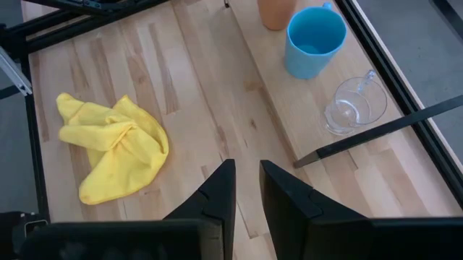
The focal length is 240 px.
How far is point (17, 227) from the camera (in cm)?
42.1
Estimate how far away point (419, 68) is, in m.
1.362
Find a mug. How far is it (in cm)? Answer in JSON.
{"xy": [313, 40], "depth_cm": 42.8}
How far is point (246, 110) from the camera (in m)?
0.483
